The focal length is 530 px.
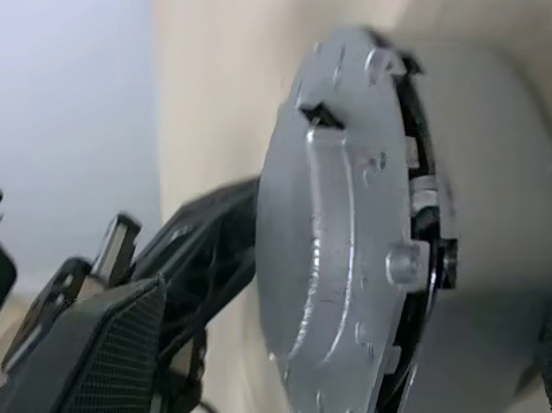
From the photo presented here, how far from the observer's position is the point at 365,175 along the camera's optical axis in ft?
0.271

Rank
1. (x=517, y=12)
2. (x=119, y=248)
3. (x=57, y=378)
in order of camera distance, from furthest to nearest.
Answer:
(x=119, y=248)
(x=517, y=12)
(x=57, y=378)

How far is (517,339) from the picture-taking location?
0.084 m

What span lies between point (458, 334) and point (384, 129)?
33 millimetres

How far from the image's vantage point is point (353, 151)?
86 millimetres

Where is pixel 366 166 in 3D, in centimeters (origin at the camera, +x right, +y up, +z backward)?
(1.4, 0.6, -8.3)

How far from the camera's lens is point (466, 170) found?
78 mm

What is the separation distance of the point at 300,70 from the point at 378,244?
47 millimetres

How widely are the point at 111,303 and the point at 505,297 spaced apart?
6.0cm

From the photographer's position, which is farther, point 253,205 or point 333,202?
point 253,205

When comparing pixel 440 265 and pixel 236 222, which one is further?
pixel 236 222

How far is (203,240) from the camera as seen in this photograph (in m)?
0.135

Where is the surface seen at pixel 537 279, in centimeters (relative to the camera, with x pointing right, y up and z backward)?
(4.1, -1.1, -8.2)

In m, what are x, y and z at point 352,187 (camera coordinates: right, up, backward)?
(0.012, 0.003, -0.085)

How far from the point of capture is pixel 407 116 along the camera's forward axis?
8.0cm

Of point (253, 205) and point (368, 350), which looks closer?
point (368, 350)

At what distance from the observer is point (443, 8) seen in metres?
0.128

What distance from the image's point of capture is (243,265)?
0.140 metres

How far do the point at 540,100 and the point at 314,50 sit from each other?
1.73 inches

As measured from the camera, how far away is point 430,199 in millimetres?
75

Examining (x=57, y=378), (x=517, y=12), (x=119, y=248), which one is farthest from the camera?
(x=119, y=248)

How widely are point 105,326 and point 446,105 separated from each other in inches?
2.33
